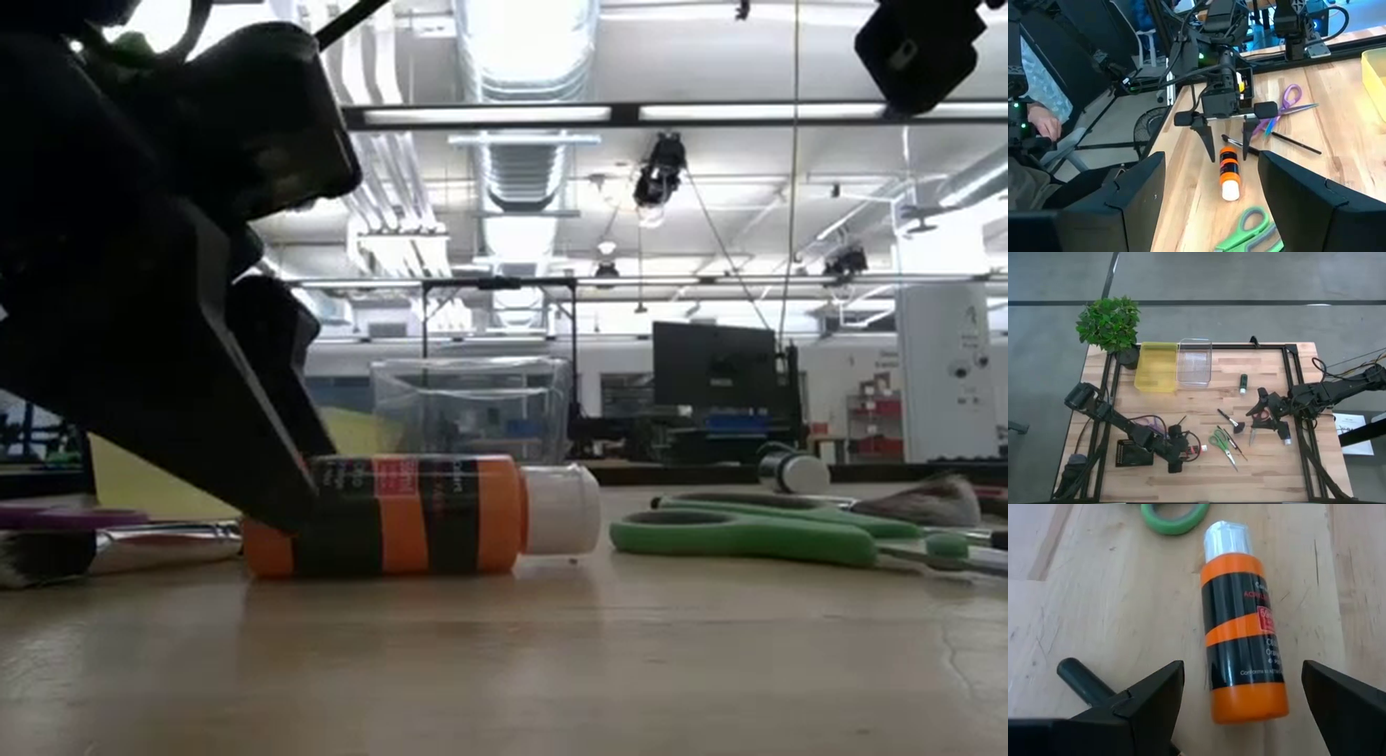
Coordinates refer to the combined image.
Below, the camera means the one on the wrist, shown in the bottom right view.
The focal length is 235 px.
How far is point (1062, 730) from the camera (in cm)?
3.6
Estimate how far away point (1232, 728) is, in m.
0.113
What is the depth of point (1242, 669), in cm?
9.1
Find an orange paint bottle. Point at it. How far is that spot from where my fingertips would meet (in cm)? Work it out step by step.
Where the fingertips would meet: at (1244, 669), depth ≈ 11.0 cm
Orange paint bottle: at (1242, 640), depth ≈ 9.5 cm
Forward = object depth - fingertip depth = 9.5 - 11.0 = -1.5 cm
Right of the fingertips ≈ -0.2 cm
Down from the fingertips ≈ -1.4 cm
Total distance = √(forward² + right² + down²) = √((-1.5)² + (-0.2)² + (-1.4)²) = 2.1 cm
